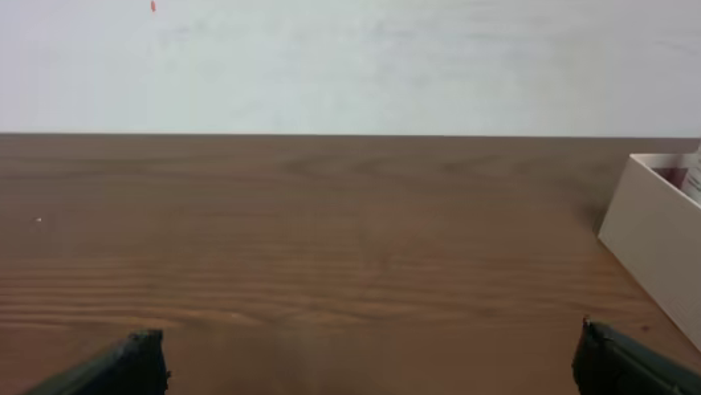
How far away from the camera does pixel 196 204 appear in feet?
1.485

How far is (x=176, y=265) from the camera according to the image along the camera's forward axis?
0.370 meters

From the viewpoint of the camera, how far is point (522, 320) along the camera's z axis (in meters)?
0.325

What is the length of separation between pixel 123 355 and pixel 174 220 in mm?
367

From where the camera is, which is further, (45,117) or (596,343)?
(45,117)

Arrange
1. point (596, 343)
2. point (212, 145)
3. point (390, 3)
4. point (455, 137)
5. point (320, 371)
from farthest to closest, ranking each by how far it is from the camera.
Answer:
point (455, 137)
point (212, 145)
point (390, 3)
point (320, 371)
point (596, 343)

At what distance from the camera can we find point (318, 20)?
532 mm

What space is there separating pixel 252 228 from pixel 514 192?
0.294 metres

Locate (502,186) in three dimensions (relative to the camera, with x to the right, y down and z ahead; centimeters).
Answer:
(18.0, -1.3, 50.4)

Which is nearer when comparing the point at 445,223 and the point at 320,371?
the point at 320,371

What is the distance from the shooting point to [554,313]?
13.08 inches

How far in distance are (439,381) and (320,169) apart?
1.007 feet

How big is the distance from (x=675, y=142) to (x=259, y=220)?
24.64 inches

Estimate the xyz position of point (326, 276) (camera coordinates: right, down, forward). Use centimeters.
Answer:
(-2.0, 6.6, 36.3)

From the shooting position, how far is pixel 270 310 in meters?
0.329

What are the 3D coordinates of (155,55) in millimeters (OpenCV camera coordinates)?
(-244, -179, 544)

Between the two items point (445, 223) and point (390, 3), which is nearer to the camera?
point (445, 223)

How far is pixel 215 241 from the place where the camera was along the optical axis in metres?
0.398

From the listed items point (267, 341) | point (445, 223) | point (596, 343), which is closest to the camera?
point (596, 343)

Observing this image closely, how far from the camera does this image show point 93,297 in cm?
33.6

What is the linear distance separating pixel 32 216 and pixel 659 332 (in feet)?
1.845

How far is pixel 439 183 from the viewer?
50.2 centimetres

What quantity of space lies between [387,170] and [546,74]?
26.9 centimetres
